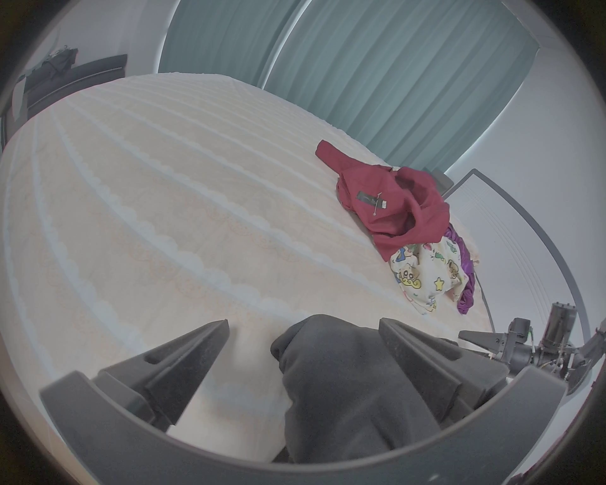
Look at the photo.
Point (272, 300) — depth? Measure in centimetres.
13.8 centimetres

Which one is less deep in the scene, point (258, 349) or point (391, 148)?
Point (258, 349)

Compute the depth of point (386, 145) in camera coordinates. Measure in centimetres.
118.5 centimetres

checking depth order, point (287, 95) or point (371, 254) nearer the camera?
Point (371, 254)

